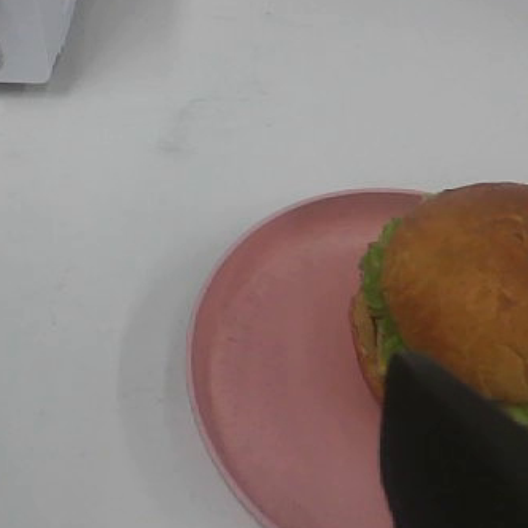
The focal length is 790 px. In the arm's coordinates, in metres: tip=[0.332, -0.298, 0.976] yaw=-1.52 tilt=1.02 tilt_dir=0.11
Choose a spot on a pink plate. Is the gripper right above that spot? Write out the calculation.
Pink plate: pixel (290, 376)
Going straight down, the gripper lands: below the picture
Offset right in the picture: about 0.047 m
Offset up in the picture: about 0.118 m
Picture right, in the arm's axes = (cos(yaw), sin(yaw)) = (cos(-1.52), sin(-1.52)) = (0.051, -0.999)
Picture up, in the arm's axes = (-sin(yaw), cos(yaw)) = (0.999, 0.051)
Move = offset right * picture right + offset up * picture up = 0.047 * (0.051, -0.999) + 0.118 * (0.999, 0.051) = (0.120, -0.041) m
Target = tip + move = (0.332, -0.298) + (0.120, -0.041) = (0.452, -0.339) m
Distance to move = sqrt(0.120^2 + (-0.041)^2) = 0.127 m
Lined up (within 0.02 m)? 0.127 >= 0.02, so no
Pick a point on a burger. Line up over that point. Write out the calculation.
Burger: pixel (498, 299)
Going straight down, the gripper lands: below the picture
Offset right in the picture: about 0.120 m
Offset up in the picture: about 0.106 m
Picture right, in the arm's axes = (cos(yaw), sin(yaw)) = (cos(-1.52), sin(-1.52)) = (0.051, -0.999)
Picture up, in the arm's axes = (-sin(yaw), cos(yaw)) = (0.999, 0.051)
Move = offset right * picture right + offset up * picture up = 0.120 * (0.051, -0.999) + 0.106 * (0.999, 0.051) = (0.112, -0.114) m
Target = tip + move = (0.332, -0.298) + (0.112, -0.114) = (0.444, -0.412) m
Distance to move = sqrt(0.112^2 + (-0.114)^2) = 0.160 m
Already lined up (within 0.02 m)? 0.160 >= 0.02, so no
